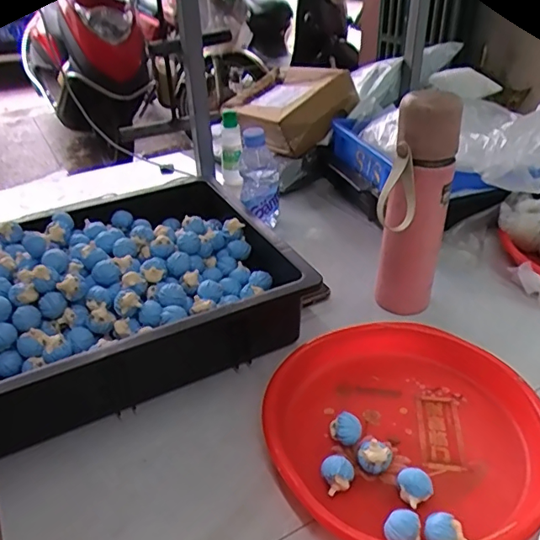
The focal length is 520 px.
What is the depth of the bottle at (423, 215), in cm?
58.0
